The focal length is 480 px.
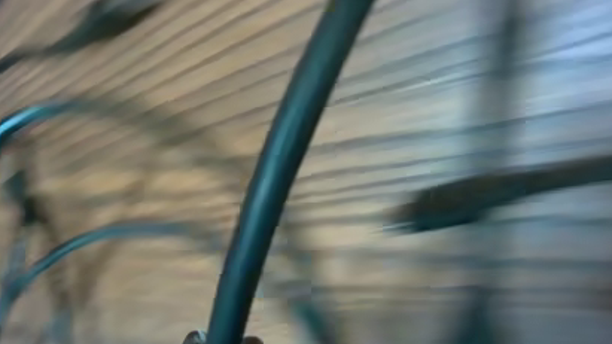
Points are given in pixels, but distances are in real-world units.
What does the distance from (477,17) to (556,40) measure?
1.8 centimetres

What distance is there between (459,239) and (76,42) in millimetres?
174

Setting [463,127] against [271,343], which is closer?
[463,127]

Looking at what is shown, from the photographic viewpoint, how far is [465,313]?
0.126 m

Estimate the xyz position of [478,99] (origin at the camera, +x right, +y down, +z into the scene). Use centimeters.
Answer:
(4.1, -1.7, 12.3)

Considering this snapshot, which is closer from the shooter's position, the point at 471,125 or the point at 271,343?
the point at 471,125

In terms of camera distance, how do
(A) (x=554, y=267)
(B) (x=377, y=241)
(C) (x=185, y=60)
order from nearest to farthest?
(A) (x=554, y=267)
(B) (x=377, y=241)
(C) (x=185, y=60)

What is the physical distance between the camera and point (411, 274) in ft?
0.434

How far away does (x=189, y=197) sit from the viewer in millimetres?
171

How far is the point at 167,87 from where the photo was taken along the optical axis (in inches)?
6.88

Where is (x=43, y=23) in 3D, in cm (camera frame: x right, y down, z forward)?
(-12.4, -7.1, 21.4)

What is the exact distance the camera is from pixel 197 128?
0.168m

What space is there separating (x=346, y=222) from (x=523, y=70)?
5.8cm

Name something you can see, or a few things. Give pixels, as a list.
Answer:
- cable (276, 185)

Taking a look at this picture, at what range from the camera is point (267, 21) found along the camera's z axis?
15.2 centimetres

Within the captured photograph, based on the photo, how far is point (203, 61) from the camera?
16.6 cm

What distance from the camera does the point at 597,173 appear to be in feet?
0.368

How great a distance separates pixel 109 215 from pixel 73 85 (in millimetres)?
62
